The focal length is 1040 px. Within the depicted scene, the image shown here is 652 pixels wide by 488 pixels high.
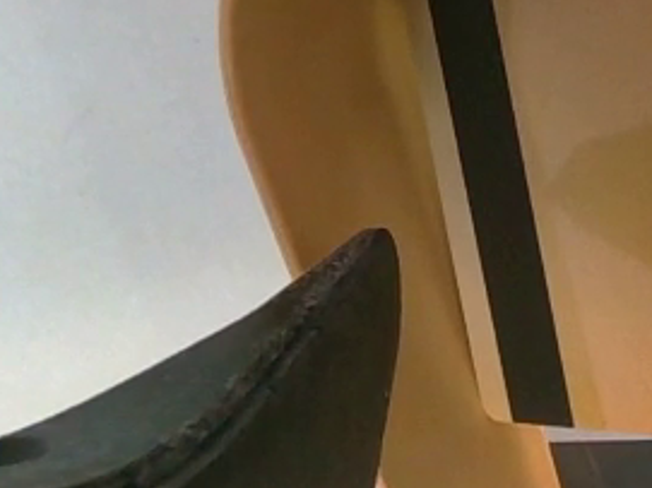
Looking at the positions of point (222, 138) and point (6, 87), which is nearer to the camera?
point (222, 138)

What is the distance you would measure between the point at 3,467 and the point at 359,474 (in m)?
0.056

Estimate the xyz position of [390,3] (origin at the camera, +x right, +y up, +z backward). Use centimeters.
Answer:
(1.0, 3.8, -16.5)

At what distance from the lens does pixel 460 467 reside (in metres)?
0.179

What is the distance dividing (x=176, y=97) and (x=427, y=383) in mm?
86

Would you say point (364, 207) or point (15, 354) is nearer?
point (364, 207)

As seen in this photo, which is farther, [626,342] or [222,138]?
[222,138]

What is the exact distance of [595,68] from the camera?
0.147m

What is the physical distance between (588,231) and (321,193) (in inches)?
1.65

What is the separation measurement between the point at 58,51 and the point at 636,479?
5.91 inches

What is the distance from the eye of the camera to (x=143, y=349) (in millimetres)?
255

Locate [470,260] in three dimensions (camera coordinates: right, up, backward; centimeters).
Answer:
(2.4, -0.3, -17.1)

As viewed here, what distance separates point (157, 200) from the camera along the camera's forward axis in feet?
0.776

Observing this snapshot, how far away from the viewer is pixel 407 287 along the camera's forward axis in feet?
0.560

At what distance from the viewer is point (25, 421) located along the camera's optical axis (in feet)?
0.958

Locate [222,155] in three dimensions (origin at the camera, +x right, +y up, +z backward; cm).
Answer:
(-2.0, 1.8, -22.0)

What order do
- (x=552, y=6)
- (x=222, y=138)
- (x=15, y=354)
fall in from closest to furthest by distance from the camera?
1. (x=552, y=6)
2. (x=222, y=138)
3. (x=15, y=354)

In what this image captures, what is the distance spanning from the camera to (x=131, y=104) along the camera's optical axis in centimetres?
23.1

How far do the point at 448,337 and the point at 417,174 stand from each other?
2.8 centimetres

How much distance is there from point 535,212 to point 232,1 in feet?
0.182

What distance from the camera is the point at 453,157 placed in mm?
167

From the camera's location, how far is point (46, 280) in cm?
26.7

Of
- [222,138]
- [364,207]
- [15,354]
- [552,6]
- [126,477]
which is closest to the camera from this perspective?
[126,477]
